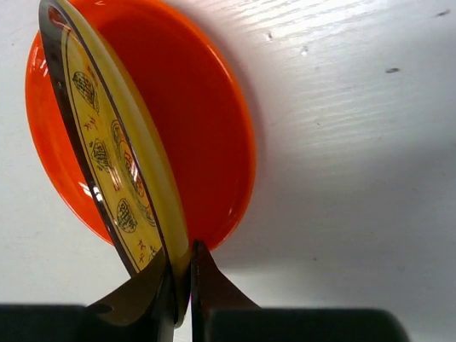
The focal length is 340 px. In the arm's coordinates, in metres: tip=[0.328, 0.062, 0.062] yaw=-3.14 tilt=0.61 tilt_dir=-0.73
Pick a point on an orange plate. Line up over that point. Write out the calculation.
Orange plate: pixel (189, 89)
Going straight down, the gripper lands at: (221, 211)
Error right in the picture ≈ -0.020 m
Error up in the picture ≈ 0.060 m
Picture right, in the arm's axes = (cos(yaw), sin(yaw)) = (cos(-3.14), sin(-3.14)) = (-1.000, -0.002)
Picture up, in the arm's axes = (-sin(yaw), cos(yaw)) = (0.002, -1.000)
Move = error right × picture right + error up × picture up = -0.020 × (-1.000, -0.002) + 0.060 × (0.002, -1.000) = (0.020, -0.060) m
New position = tip + move = (0.328, 0.062) + (0.020, -0.060) = (0.348, 0.002) m
Distance to move = √(0.020² + (-0.060)²) = 0.063 m
Already lined up (within 0.02 m)? 0.063 ≥ 0.02, so no
